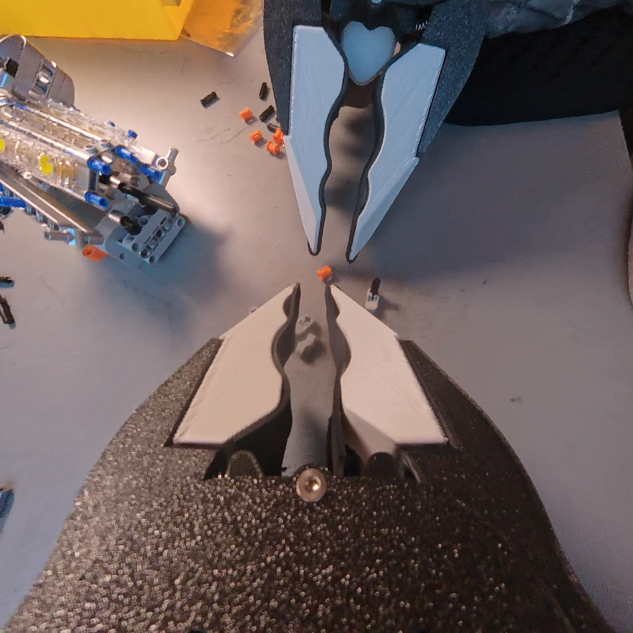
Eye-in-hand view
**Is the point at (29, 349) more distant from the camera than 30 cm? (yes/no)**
no

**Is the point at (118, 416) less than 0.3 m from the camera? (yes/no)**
yes

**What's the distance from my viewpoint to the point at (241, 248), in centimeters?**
about 19 cm

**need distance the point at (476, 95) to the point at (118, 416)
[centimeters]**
about 32 cm

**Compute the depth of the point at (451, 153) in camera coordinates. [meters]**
about 0.20 m

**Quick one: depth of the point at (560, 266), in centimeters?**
about 17 cm

